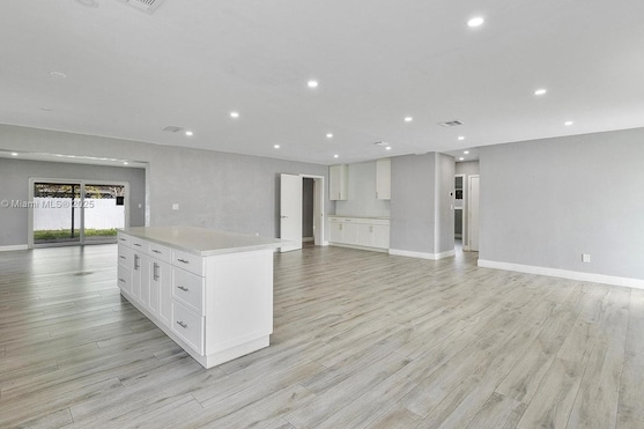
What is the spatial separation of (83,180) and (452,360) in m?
10.7

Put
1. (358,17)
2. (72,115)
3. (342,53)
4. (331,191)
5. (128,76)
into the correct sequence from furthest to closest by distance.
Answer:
(331,191)
(72,115)
(128,76)
(342,53)
(358,17)

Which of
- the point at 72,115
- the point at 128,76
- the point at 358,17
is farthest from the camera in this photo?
the point at 72,115

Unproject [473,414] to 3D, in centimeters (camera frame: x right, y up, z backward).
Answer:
(92, -122, -209)

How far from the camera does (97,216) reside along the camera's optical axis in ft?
32.9

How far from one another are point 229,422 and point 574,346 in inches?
120

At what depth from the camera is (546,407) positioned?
218 centimetres

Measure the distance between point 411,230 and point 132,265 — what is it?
615 centimetres

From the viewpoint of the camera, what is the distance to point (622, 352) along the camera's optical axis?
3.00 metres

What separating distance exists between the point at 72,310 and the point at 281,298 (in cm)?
243

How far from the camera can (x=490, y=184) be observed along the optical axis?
6.70 meters

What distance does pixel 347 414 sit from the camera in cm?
206

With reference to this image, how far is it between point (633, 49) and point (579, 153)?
12.1 feet

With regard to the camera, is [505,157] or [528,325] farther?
[505,157]

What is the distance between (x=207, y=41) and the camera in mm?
2440

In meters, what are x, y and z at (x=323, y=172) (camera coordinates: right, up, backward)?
(0.03, 1.26, -9.92)

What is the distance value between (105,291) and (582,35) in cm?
590

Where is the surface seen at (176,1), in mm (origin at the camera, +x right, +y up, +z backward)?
(-879, 1284, -1948)

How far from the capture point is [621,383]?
97.7 inches

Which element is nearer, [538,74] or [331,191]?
[538,74]

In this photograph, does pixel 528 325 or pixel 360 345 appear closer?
pixel 360 345

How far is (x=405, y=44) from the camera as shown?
98.6 inches

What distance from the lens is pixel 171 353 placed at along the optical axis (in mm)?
2814
